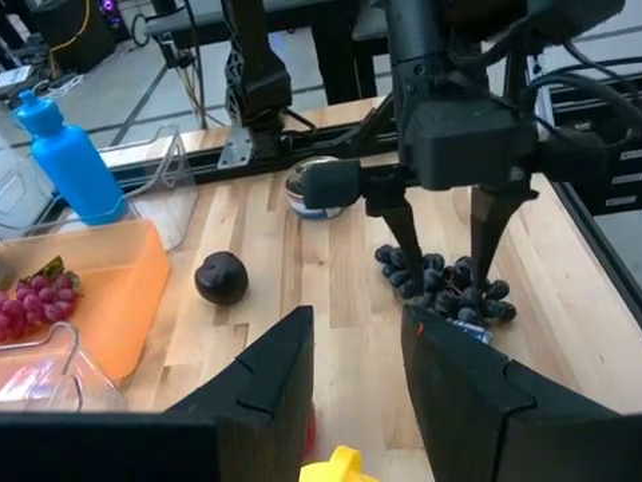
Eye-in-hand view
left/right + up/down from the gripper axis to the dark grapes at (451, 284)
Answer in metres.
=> right 0.114 / down 0.122
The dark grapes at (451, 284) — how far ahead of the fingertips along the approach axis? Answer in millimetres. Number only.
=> 281
